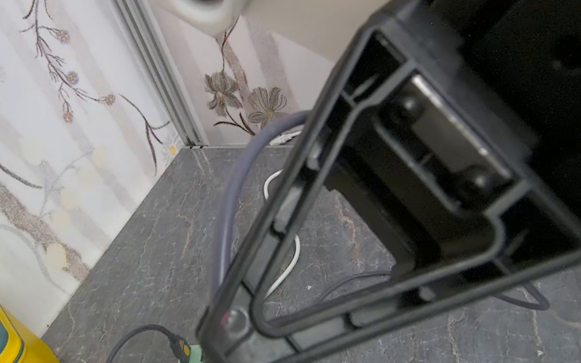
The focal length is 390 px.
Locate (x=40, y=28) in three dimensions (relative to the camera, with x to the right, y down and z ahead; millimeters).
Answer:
(-416, -239, 597)

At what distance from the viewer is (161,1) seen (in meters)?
0.129

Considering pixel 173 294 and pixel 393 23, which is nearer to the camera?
pixel 393 23

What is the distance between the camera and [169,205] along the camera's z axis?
69.3cm

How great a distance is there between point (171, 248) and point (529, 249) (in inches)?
22.78

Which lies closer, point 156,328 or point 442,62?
point 442,62

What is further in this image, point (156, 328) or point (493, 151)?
point (156, 328)

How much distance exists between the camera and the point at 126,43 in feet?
2.500

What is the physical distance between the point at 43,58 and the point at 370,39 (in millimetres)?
682

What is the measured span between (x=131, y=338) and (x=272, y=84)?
506 millimetres

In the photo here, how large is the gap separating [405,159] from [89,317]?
1.916 ft

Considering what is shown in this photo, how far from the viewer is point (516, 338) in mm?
413

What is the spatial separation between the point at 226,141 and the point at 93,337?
1.699 ft

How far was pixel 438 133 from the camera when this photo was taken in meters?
0.095

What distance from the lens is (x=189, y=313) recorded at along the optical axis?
1.648 feet

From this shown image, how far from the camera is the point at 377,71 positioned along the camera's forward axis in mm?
101

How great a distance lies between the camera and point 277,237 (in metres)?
0.093

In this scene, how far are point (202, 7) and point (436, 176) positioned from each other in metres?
0.086

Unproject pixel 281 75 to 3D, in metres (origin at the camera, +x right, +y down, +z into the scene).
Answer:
(-0.025, -0.183, 0.758)

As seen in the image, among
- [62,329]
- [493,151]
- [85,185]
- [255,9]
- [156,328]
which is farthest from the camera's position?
[85,185]

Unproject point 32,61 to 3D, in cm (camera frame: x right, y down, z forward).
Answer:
(-42.3, -18.5, 58.2)

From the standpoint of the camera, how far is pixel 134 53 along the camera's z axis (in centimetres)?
78.1

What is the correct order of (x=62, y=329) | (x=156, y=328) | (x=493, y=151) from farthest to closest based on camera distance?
1. (x=62, y=329)
2. (x=156, y=328)
3. (x=493, y=151)
